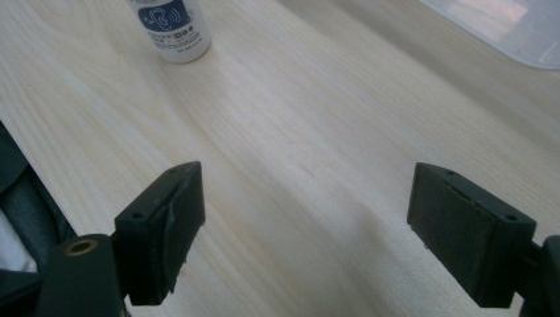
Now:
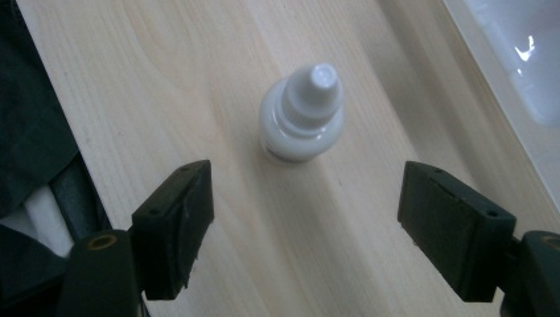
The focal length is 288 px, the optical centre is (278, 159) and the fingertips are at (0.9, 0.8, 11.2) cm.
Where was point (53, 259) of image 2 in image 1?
[10, 274]
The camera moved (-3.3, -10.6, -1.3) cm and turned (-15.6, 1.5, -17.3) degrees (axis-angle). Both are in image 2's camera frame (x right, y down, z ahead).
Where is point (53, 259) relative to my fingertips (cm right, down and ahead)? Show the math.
Same point in image 1: (10, 274)
Lens distortion: small
Corrected for the turn = (10, 274) rotated by (15.6, -1.5, 17.3) degrees = (-6, 110)
Disparity in y = 110 - 259 = -149 px
Pixels from centre = 110 - 159 = -49 px
Depth = (focal length × move down - pixels from centre × move ahead) / disparity = (288 × (-10.6) - (-49) × (-1.3)) / (-149) = (-3052.8 - 63.7) / (-149) = -3116.5 / (-149) = 20.9 cm
Right of the camera ≈ -16.6 cm
Down from the camera ≈ 7.4 cm
Offset = (right, down, depth) - fingertips = (-16.6, 7.4, 20.9) - (0.9, 0.8, 11.2) = (-17.5, 6.6, 9.7) cm
Between the fingers? no
